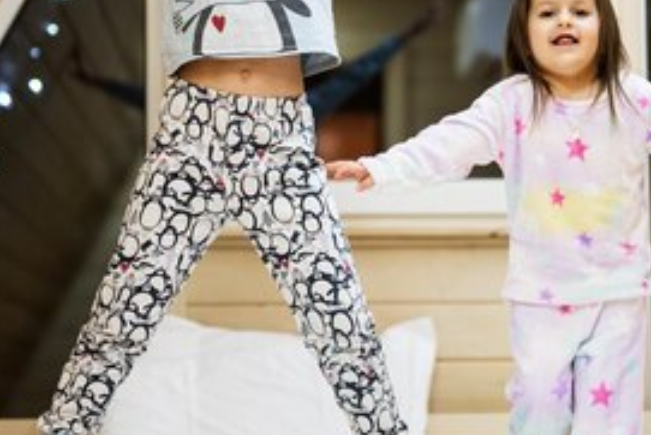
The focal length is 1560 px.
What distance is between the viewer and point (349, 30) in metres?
2.81

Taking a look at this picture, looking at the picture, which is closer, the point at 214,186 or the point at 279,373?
the point at 214,186

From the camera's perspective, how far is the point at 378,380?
1.96 metres

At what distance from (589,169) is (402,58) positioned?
0.88 meters

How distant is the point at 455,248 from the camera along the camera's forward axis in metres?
2.72

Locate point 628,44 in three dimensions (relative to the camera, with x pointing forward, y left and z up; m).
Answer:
(2.72, -0.53, 0.30)

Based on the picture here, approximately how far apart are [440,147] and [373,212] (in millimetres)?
664

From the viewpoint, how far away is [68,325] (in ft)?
9.08

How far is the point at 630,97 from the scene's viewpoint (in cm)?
203

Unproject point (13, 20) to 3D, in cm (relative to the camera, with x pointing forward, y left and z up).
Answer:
(278, 55, 35)

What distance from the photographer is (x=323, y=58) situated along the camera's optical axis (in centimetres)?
206

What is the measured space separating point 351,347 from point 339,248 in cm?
13

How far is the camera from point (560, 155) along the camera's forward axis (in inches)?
78.8

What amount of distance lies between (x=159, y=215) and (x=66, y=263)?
848mm

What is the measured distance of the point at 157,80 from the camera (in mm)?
2732

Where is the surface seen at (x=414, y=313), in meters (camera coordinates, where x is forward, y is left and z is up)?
(2.69, -0.15, -0.17)

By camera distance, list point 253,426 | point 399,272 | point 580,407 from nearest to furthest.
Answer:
point 580,407
point 253,426
point 399,272

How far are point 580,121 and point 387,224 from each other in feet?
2.38

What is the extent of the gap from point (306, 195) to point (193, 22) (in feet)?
0.89

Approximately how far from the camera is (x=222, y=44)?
1997 millimetres

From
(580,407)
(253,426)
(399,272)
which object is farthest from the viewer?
(399,272)

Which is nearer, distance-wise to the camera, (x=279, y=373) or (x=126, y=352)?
(x=126, y=352)

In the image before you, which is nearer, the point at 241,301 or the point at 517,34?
the point at 517,34
